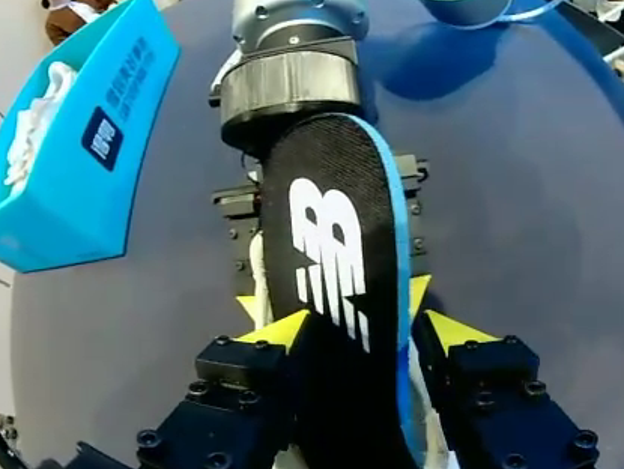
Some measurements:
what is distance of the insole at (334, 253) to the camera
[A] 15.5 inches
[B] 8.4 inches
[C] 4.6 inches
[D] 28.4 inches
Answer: [C] 4.6 inches
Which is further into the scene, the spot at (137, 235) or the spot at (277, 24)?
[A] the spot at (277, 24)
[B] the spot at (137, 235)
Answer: [B] the spot at (137, 235)
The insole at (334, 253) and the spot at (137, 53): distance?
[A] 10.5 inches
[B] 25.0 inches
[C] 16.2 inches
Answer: [C] 16.2 inches
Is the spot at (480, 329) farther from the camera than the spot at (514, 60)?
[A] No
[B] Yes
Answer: [A] No
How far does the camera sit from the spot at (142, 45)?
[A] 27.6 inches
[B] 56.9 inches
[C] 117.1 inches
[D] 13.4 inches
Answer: [D] 13.4 inches
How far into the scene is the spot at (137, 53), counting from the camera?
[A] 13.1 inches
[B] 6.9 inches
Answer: [A] 13.1 inches
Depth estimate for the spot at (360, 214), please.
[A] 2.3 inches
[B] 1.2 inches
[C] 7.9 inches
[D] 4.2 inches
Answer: [D] 4.2 inches
